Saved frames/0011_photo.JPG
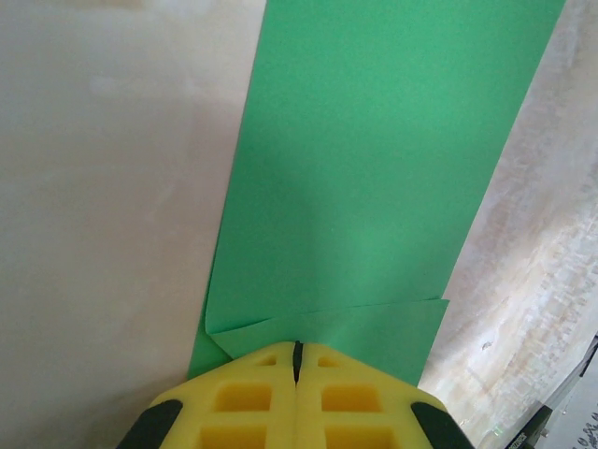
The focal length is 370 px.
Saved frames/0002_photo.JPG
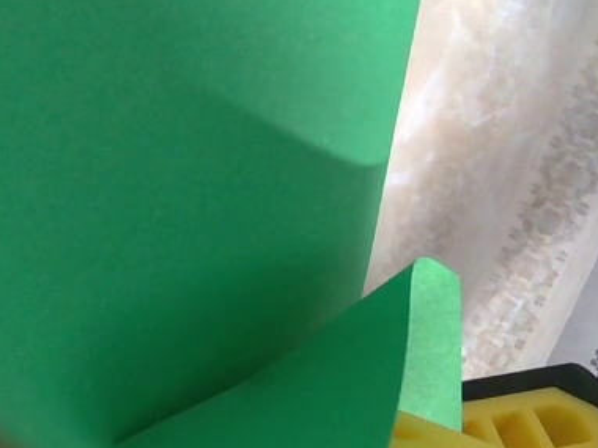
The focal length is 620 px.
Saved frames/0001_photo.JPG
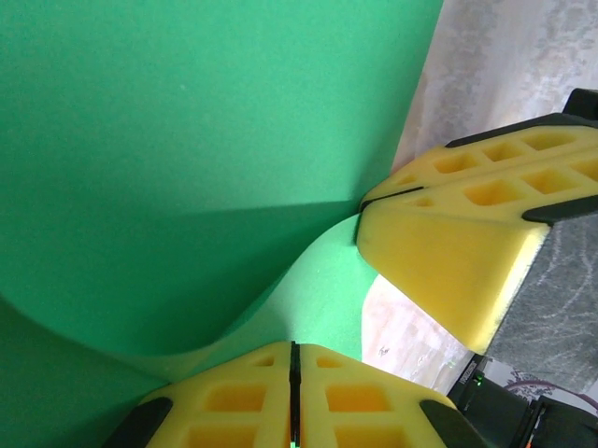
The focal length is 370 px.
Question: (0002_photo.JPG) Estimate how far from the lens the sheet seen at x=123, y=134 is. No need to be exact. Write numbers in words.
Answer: five centimetres

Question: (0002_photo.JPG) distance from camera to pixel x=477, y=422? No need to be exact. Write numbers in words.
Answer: fourteen centimetres

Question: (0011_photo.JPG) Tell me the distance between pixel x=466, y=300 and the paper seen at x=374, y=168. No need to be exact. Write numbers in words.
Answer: ten centimetres

